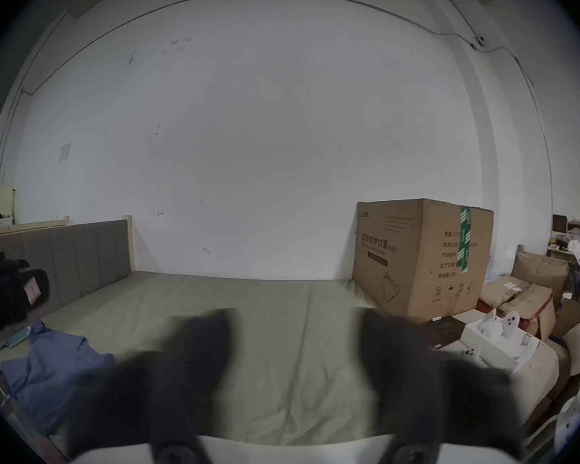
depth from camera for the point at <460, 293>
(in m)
0.611
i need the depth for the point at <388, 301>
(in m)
0.748
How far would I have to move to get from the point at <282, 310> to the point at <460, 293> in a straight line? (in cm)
79.5
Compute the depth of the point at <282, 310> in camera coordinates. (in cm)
77.6
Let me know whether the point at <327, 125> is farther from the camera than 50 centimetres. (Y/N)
Y.
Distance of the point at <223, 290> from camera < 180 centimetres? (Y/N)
Y.
